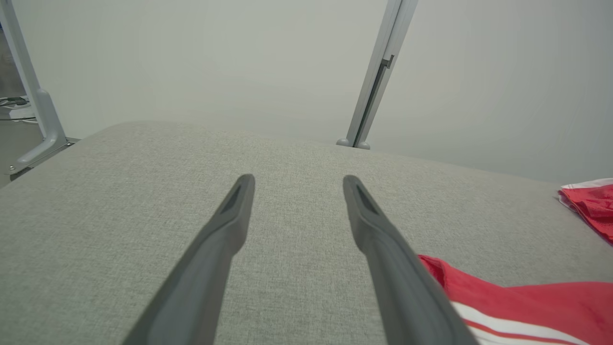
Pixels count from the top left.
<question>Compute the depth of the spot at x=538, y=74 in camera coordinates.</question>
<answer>About 0.618m</answer>
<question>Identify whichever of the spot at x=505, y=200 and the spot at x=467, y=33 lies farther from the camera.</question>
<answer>The spot at x=467, y=33</answer>
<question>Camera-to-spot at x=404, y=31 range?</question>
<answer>About 0.589m</answer>
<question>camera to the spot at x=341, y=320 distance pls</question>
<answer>About 0.175m</answer>
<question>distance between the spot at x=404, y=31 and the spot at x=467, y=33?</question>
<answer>About 0.163m</answer>
